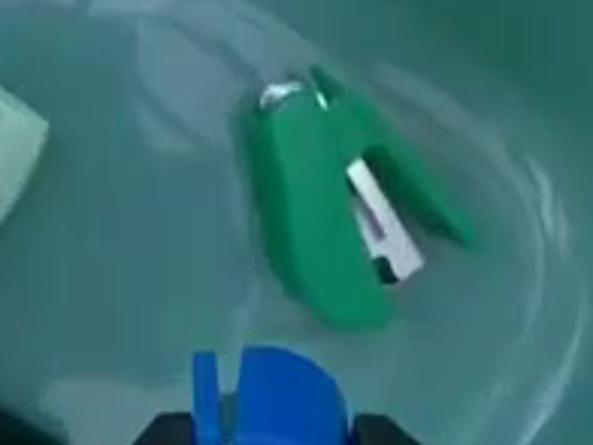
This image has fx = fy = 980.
distance point [385, 1] and the green stapler remover at [328, 231]
(Unit: centimeters) Tell me briefly. If it isn't there, say 'none'.

approx 3.6 cm

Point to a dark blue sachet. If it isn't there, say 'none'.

none

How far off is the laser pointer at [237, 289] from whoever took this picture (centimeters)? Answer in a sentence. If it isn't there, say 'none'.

none

Is point [173, 189] less than 7 cm away from where the picture was taken?

No

